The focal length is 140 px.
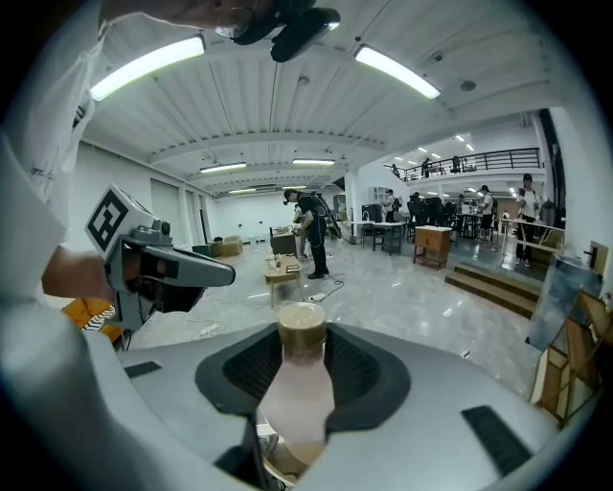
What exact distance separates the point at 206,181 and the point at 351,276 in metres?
5.51

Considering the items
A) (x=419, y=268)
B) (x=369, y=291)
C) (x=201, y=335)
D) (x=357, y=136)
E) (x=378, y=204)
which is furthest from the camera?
(x=378, y=204)

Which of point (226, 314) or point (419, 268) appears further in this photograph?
point (419, 268)

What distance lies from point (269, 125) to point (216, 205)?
411.5 centimetres

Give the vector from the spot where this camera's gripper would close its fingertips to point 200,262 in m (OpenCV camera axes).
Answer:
(-0.103, -0.040, 0.026)

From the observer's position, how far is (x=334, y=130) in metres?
2.47

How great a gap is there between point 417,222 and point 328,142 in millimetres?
2819

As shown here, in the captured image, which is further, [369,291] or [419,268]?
[419,268]

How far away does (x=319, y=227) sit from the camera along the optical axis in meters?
2.21

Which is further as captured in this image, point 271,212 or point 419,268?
point 271,212

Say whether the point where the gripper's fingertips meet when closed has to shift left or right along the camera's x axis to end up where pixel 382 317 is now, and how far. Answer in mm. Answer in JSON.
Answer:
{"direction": "right", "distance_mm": 808}

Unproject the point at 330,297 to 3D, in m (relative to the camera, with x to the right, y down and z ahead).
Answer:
(0.330, 0.629, 1.849)

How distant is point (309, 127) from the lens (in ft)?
7.59

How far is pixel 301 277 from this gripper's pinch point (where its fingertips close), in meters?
2.49

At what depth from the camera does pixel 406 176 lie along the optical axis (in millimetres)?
4475

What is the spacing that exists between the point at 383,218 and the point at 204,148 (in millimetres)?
5182

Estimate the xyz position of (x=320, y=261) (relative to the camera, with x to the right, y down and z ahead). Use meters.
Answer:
(0.243, 0.189, 2.423)

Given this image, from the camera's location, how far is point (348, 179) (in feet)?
15.34

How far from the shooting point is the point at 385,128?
2279mm

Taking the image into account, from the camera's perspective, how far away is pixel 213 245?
4.65m

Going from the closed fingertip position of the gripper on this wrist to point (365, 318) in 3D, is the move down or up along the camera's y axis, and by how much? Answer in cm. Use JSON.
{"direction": "down", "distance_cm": 66.3}

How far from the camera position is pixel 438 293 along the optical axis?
1.50m

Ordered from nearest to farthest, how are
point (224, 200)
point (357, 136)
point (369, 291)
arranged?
point (369, 291) → point (357, 136) → point (224, 200)

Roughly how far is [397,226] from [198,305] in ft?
14.15

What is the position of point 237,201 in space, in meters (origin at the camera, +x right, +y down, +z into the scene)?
(-2.610, -1.830, 5.047)

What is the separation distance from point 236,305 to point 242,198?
447.0 centimetres

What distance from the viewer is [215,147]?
215.7 centimetres
